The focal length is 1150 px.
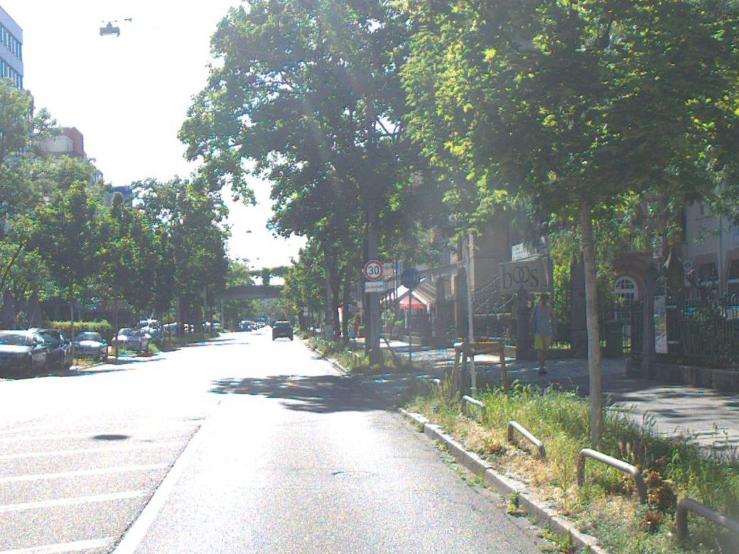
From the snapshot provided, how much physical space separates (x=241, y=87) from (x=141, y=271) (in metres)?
37.9

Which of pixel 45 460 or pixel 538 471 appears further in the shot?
pixel 45 460

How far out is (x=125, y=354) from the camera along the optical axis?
61.3 m

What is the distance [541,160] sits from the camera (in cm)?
1105

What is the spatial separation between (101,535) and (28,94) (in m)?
59.4

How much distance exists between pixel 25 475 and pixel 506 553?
17.3 ft

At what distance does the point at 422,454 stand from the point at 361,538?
4968mm

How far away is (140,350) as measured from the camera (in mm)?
65728

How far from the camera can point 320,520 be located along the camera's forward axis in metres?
8.34

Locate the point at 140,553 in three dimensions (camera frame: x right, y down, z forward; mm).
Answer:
(-1467, 1688, 7216)

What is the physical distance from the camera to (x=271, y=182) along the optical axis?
133ft

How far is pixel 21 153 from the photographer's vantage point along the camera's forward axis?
6546cm

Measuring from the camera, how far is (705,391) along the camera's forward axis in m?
17.9

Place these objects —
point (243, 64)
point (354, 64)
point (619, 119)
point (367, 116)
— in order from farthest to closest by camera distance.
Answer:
1. point (367, 116)
2. point (243, 64)
3. point (354, 64)
4. point (619, 119)

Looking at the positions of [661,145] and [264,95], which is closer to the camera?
[661,145]

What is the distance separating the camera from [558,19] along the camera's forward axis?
934cm

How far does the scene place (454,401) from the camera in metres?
17.4

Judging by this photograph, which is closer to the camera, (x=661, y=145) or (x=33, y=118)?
(x=661, y=145)

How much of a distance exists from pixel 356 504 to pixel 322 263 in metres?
55.9

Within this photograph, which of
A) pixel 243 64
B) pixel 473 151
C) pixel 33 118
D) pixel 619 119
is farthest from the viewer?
pixel 33 118

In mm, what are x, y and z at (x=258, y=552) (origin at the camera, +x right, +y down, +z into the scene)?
(-710, 1675, 7249)

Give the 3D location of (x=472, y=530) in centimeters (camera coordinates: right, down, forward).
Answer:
(74, 174, 827)

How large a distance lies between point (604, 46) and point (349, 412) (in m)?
9.55
